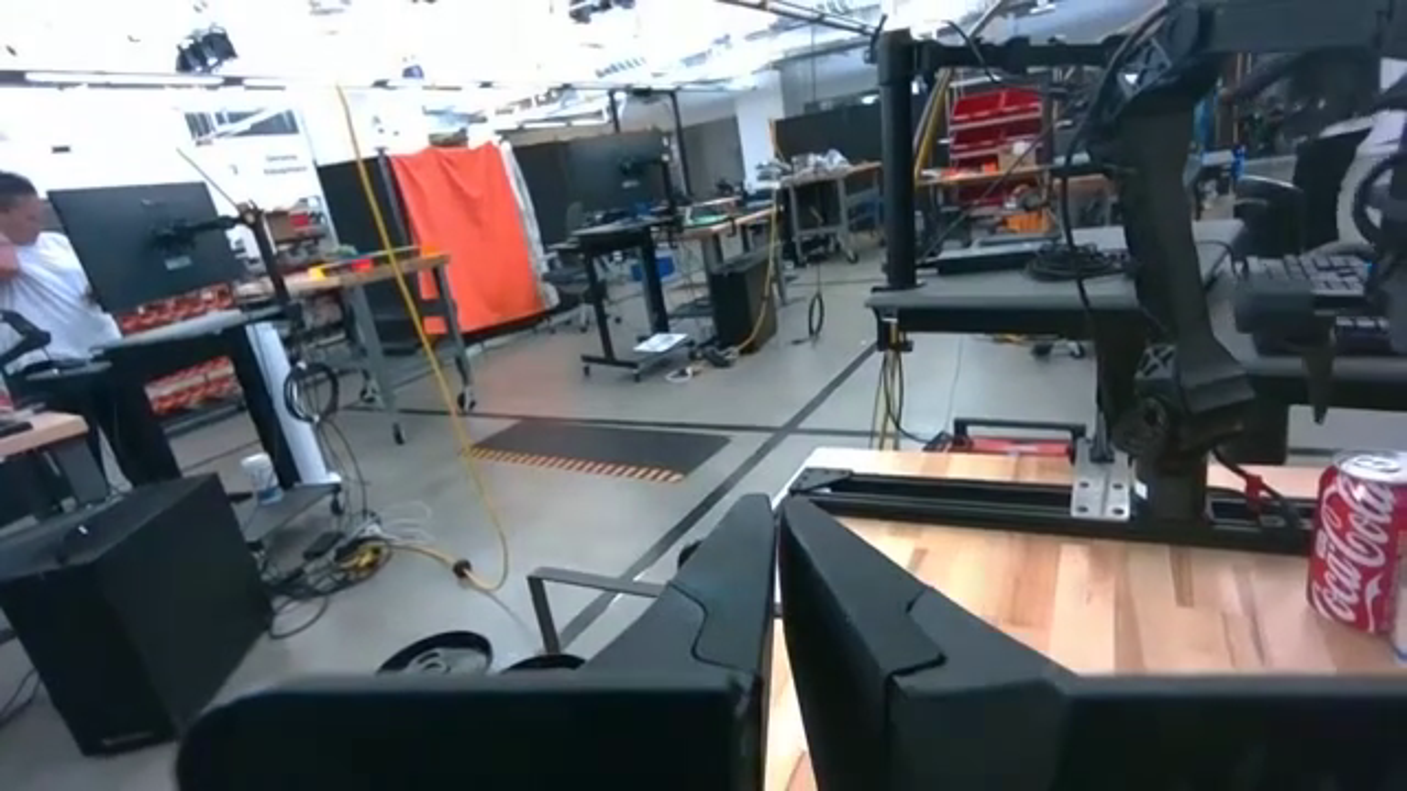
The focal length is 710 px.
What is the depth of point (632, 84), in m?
5.549
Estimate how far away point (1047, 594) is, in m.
0.608
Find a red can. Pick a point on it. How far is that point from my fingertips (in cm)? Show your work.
Where the fingertips would meet: at (775, 526), depth ~ 11.0 cm
Red can: at (1359, 517), depth ~ 48.3 cm
Forward = object depth - fingertip depth = 48.3 - 11.0 = 37.3 cm
Right of the fingertips ~ 43.6 cm
Down from the fingertips ~ 6.0 cm
Distance = sqrt(forward**2 + right**2 + down**2) = sqrt(37.3**2 + 43.6**2 + 6.0**2) = 57.7 cm
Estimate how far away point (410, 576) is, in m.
2.641
